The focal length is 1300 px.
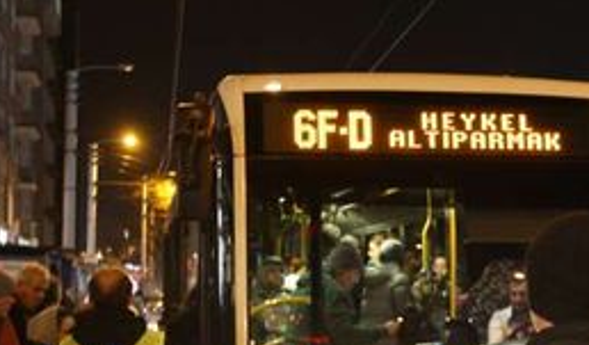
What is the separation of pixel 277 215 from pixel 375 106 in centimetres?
92

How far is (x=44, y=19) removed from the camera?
73.8m

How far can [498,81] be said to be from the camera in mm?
7910

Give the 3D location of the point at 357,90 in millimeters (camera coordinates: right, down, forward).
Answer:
(374, -486, 7723)

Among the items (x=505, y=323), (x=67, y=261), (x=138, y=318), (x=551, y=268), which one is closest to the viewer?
(x=551, y=268)

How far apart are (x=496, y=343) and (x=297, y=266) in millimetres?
1209

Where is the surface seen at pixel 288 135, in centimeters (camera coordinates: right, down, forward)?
(-3, -21, 754)

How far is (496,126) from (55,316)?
9.80 ft

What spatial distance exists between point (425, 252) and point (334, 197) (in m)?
0.62

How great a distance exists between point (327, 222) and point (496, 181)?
106 cm

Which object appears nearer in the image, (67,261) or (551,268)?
(551,268)

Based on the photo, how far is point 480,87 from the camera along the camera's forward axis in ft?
25.8

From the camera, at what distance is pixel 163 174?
603 inches

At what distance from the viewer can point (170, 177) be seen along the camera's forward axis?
13.3m

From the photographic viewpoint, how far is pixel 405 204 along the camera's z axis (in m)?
7.56

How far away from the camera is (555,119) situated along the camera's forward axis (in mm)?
7806

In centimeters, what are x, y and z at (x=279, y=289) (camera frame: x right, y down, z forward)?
(-8, 66, 734)

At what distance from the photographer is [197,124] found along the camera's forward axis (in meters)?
8.10

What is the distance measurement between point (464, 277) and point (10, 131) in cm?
5440

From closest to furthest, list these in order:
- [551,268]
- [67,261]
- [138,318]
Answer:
[551,268] → [138,318] → [67,261]

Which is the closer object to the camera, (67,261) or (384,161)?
(384,161)

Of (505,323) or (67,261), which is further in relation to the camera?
(67,261)

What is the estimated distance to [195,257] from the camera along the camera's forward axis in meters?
8.44
